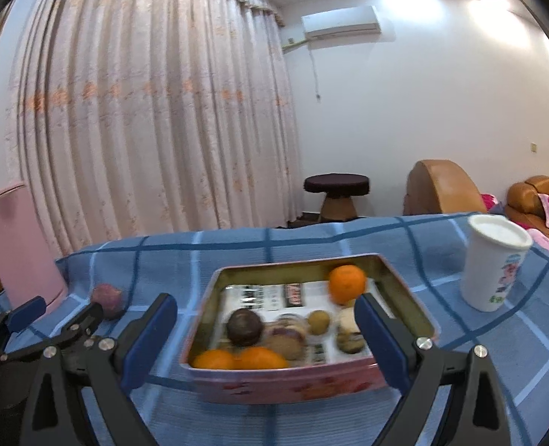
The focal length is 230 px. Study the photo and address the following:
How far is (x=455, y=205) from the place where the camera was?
0.850 m

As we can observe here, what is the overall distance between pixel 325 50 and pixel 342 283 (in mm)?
2632

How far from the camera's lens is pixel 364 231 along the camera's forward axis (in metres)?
0.310

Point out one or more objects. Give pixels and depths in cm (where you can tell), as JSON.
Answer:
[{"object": "dark purple fruit", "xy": [245, 326], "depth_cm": 20.1}, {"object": "white cup", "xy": [494, 261]}, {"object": "pink tin box", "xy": [290, 386], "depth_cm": 13.1}]

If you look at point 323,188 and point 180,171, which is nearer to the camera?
point 180,171

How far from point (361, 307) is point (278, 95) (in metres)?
2.354

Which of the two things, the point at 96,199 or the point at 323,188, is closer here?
the point at 96,199

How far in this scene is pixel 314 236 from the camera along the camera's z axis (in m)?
0.319

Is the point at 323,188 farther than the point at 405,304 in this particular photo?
Yes

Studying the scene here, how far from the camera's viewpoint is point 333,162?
2.412m

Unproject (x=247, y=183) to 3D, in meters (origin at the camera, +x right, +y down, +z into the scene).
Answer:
(-0.211, -0.308, 1.777)

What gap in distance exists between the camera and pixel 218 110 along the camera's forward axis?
141.5 cm

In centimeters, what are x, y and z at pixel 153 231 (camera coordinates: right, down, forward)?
(-65.7, 4.0, 113.4)

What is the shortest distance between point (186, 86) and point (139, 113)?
0.332 m

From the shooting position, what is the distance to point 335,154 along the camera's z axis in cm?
237.2

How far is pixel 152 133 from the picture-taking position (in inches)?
40.19

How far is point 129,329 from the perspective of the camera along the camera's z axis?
6.9 centimetres

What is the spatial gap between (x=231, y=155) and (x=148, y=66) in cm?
88.0
